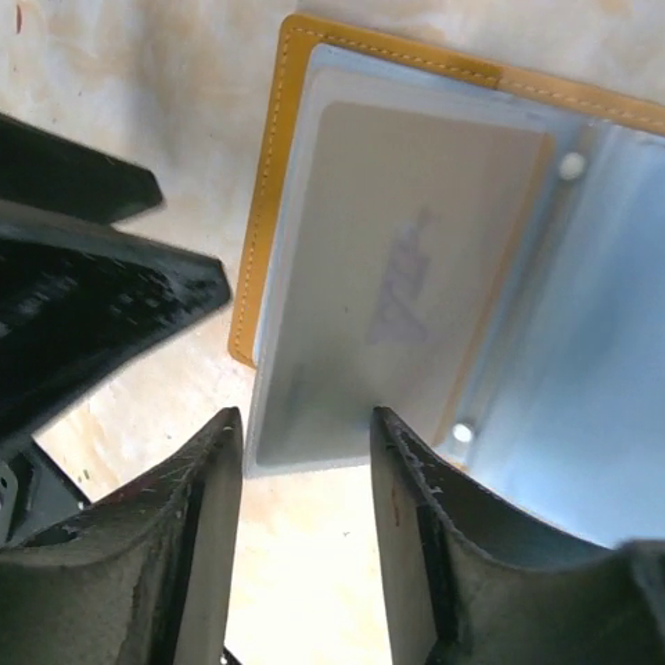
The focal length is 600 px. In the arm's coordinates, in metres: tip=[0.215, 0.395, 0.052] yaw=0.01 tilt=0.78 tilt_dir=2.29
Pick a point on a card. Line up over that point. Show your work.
Card: pixel (387, 277)
Where the gripper would land: (307, 419)
Gap right in the picture ≈ 0.021 m
Gap up in the picture ≈ 0.039 m
Picture right, in the arm's axes = (cos(yaw), sin(yaw)) = (cos(0.01), sin(0.01)) = (1.000, 0.010)
Picture up, in the arm's axes = (-sin(yaw), cos(yaw)) = (-0.010, 1.000)
Move = gap right · picture right + gap up · picture up = 0.021 · (1.000, 0.010) + 0.039 · (-0.010, 1.000) = (0.021, 0.039) m
New position = tip + move = (0.215, 0.395) + (0.021, 0.039) = (0.236, 0.434) m
Distance to move = √(0.021² + 0.039²) = 0.044 m
Lined up before the move (within 0.02 m)? 0.044 ≥ 0.02, so no
